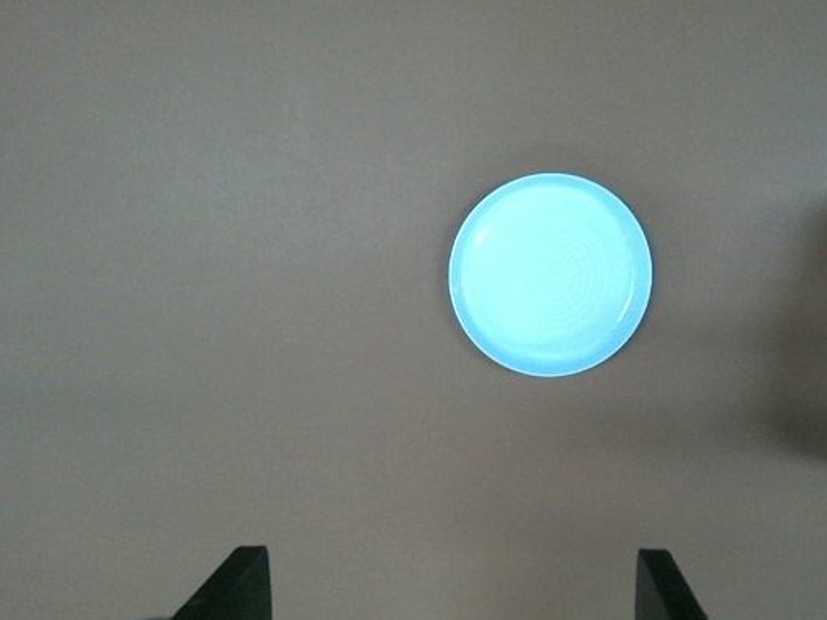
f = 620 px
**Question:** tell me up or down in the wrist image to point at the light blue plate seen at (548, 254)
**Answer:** Up

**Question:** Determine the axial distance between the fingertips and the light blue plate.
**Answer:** About 0.428 meters

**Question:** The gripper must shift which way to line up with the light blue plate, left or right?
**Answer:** Right

